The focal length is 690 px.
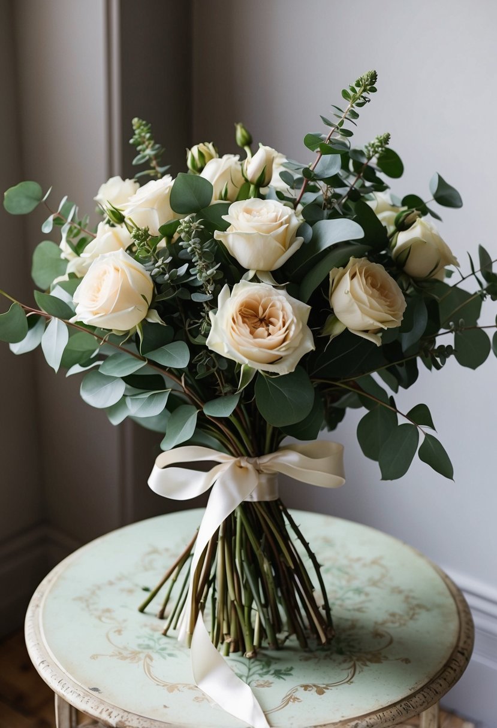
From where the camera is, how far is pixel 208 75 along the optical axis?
143 cm

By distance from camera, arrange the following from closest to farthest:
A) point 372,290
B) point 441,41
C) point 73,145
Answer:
point 372,290 < point 441,41 < point 73,145

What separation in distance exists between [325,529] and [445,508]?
0.96ft

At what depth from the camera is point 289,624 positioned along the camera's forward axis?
868mm

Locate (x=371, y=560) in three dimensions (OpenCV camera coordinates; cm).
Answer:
(19, 31, 107)

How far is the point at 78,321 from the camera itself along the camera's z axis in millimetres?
740

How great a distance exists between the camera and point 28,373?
1.52 m

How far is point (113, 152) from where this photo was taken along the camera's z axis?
1.31 metres

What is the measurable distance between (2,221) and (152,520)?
0.68 metres

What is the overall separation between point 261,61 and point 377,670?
1.10m

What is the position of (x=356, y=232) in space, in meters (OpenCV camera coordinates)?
(0.10, -0.13, 0.66)

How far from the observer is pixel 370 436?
2.69 feet

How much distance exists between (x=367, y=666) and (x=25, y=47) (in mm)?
1271

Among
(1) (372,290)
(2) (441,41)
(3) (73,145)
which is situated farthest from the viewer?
(3) (73,145)

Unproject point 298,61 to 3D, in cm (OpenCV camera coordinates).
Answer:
(9, -57, 130)

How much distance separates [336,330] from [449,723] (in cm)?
104

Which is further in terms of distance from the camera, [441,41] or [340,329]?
[441,41]

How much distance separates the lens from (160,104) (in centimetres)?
139

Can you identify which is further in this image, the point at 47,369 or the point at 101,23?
the point at 47,369

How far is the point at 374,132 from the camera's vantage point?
4.05 feet

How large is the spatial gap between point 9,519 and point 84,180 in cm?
76

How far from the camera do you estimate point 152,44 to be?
1.35 metres
